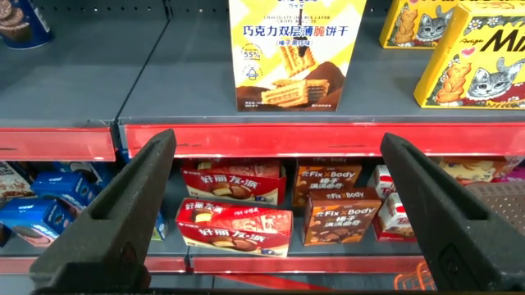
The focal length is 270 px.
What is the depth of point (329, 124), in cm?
27.8
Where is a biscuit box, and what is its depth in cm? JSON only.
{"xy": [247, 229], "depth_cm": 50.5}
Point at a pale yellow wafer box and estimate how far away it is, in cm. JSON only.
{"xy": [472, 78], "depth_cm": 27.8}
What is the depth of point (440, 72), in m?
0.27
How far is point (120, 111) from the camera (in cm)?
29.5
